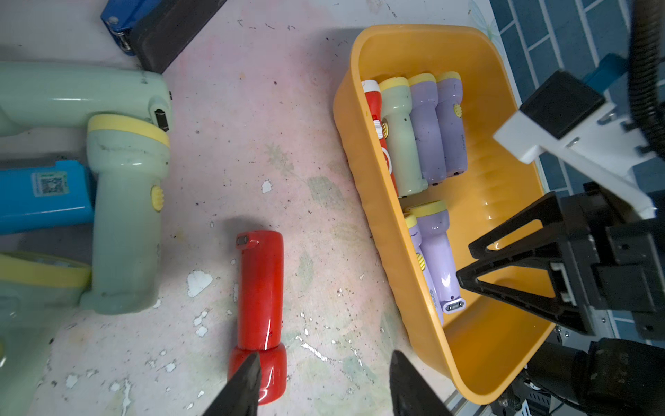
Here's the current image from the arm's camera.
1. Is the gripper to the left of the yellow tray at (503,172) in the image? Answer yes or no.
Yes.
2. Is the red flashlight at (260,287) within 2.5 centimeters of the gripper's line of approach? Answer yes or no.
No.
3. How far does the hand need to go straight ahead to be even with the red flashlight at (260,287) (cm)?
Around 7.8 centimeters.
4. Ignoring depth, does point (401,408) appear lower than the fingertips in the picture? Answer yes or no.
Yes.
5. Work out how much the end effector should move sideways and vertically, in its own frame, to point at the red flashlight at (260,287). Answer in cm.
Left 5.0 centimeters and down 3.7 centimeters.
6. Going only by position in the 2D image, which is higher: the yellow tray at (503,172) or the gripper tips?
The yellow tray at (503,172).
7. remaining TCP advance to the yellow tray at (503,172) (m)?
Around 0.262 meters.
